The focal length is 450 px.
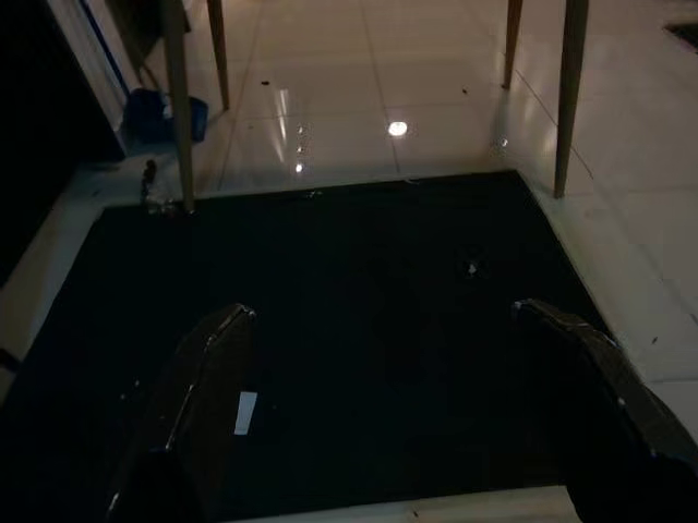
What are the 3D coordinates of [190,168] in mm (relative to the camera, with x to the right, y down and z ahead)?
(-424, -249, 1173)

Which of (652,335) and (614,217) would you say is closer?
(652,335)

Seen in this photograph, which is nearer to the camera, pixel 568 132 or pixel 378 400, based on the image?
pixel 378 400

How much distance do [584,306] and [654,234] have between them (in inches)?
12.92

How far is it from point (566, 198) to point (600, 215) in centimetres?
9.6

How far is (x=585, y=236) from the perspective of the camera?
1.11 metres

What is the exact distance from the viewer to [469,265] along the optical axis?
1062 millimetres

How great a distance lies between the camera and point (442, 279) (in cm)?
103.4

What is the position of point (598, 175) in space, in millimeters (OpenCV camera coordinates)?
(706, -249, 1269)

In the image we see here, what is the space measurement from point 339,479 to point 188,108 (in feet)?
2.93

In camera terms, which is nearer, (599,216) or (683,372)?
(683,372)

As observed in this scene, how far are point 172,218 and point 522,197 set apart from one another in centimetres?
96.7

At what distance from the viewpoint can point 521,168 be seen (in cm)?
131.1

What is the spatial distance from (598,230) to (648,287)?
19.0 cm

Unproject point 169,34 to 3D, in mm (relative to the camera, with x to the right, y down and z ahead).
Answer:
(-392, -494, 956)

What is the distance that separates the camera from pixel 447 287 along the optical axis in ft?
3.34

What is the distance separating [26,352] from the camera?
0.97m

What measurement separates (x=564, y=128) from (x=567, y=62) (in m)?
0.15

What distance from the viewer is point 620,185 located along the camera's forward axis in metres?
1.24

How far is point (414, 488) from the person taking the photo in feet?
2.48

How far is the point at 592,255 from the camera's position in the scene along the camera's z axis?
106.5cm
